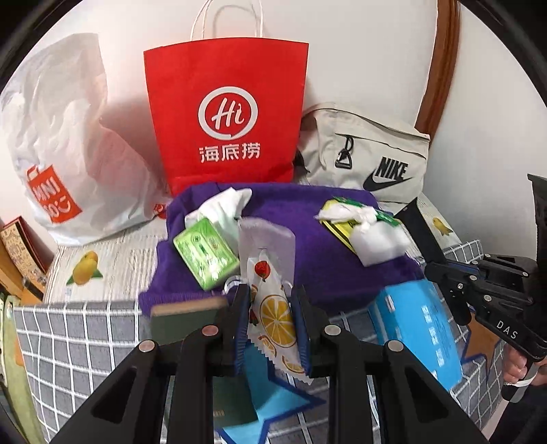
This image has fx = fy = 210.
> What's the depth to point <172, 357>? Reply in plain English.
It's 6.6cm away.
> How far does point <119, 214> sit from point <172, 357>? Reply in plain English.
28.8cm or so.
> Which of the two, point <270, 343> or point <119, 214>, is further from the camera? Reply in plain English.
Point <119, 214>, by depth.
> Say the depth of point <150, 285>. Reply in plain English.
Roughly 20.9cm from the viewpoint.
